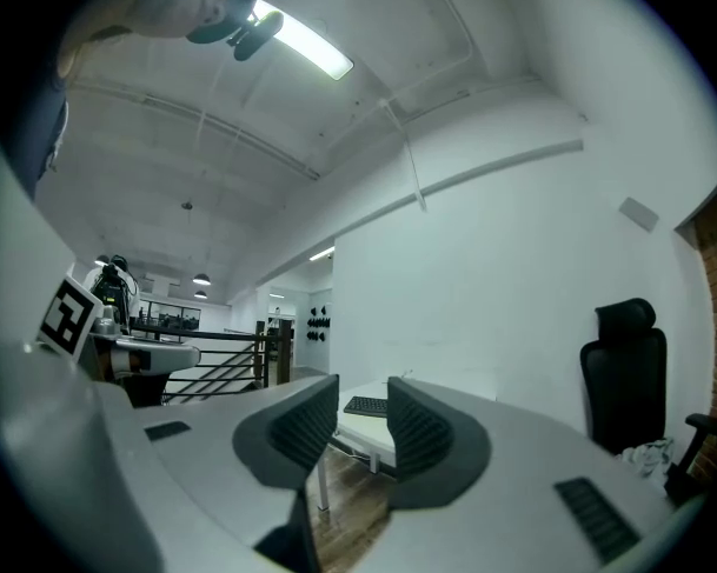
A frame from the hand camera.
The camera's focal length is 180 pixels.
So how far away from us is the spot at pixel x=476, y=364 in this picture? The spot at pixel x=476, y=364 is at a depth of 2.6 ft.
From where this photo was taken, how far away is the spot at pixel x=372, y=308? The spot at pixel x=372, y=308 is at a depth of 4.5 ft.
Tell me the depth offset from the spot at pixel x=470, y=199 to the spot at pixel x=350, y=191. Relative to the camera, the spot at pixel x=350, y=191 is deeper than the spot at pixel x=470, y=199 by 2.9 ft.
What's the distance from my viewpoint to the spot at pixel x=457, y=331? The image puts the spot at pixel x=457, y=331 at a depth of 3.0 ft.
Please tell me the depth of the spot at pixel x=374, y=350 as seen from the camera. The spot at pixel x=374, y=350 has a depth from the camera of 4.2 ft.
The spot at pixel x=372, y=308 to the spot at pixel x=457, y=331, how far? A straight line from the spot at pixel x=372, y=308 to the spot at pixel x=457, y=331 would be 2.1 ft long.
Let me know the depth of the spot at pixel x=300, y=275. The depth of the spot at pixel x=300, y=275 is 16.5 ft.
